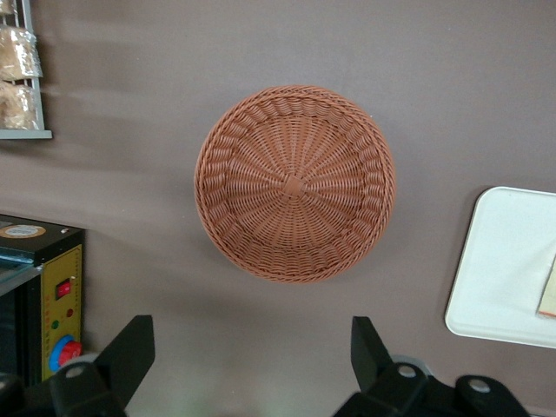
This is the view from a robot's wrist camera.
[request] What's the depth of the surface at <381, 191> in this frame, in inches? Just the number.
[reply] 19.4
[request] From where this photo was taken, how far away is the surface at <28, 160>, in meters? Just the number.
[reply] 0.561
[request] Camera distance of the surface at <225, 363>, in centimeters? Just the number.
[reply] 63.4
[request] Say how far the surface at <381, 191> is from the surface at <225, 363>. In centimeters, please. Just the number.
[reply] 42.8
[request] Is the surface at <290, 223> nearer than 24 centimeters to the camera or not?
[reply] No
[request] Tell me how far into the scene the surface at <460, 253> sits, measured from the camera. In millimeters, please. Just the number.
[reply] 559
